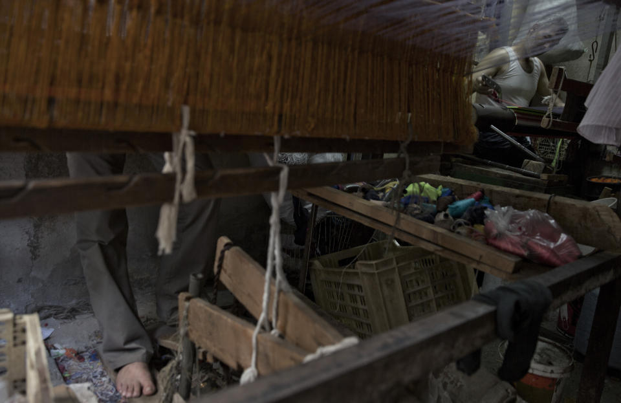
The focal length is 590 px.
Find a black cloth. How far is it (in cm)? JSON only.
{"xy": [513, 326], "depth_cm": 126.1}
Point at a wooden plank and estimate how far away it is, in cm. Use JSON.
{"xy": [415, 240], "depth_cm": 187.4}
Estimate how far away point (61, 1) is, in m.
1.01
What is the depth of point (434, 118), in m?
1.49
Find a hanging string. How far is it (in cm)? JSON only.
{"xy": [270, 264], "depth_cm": 120.2}
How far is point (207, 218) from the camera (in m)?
2.31
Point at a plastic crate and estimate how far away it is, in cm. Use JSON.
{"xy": [387, 286], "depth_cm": 224.4}
